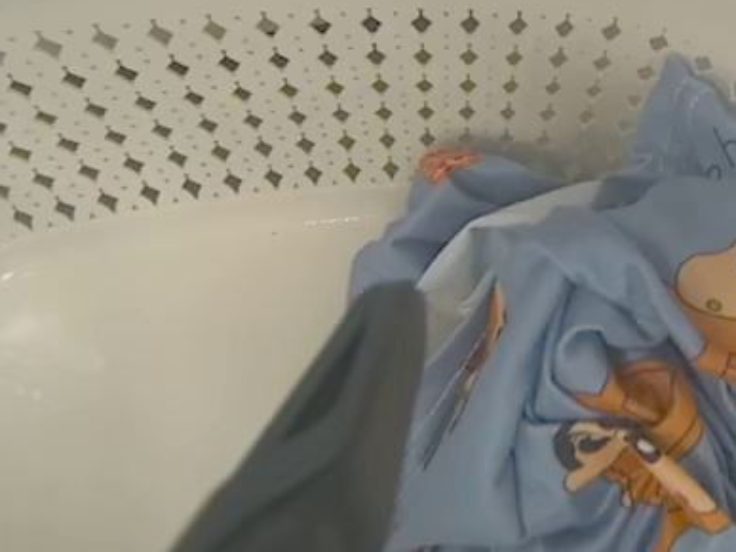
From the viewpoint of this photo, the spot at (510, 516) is 221 mm away.
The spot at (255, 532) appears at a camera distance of 82 mm.
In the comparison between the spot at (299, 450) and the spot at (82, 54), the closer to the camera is the spot at (299, 450).
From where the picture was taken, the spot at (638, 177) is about 222 mm away.
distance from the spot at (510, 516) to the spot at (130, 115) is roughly 136 mm
